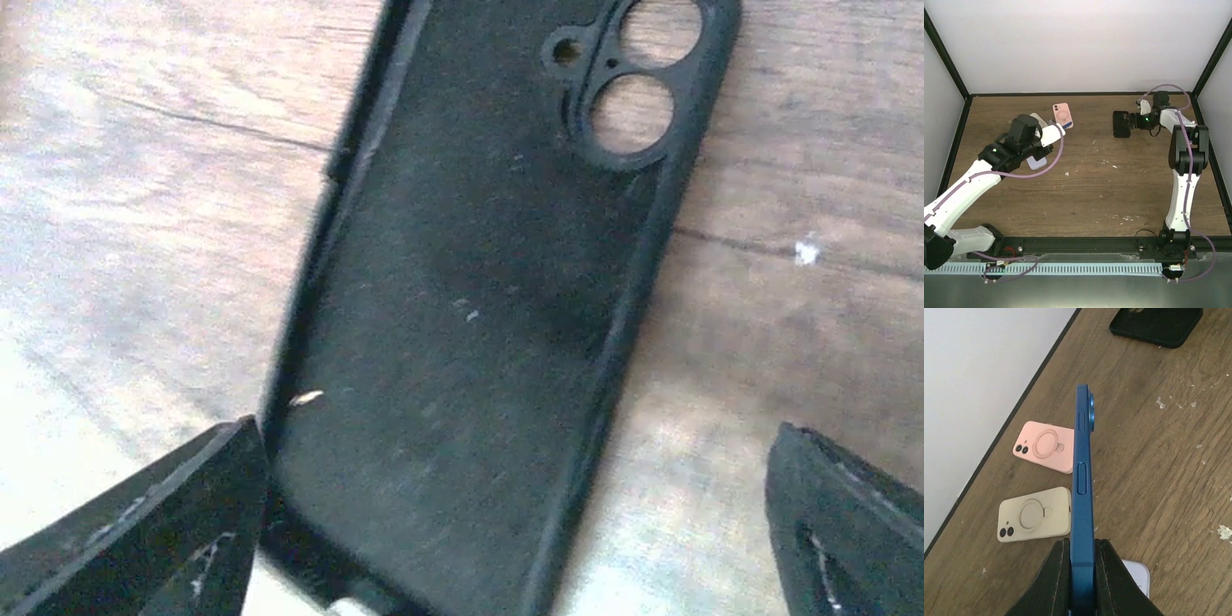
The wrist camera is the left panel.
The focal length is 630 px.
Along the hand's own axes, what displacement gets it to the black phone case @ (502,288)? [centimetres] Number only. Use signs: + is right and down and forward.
(-0.5, -0.7, 4.2)
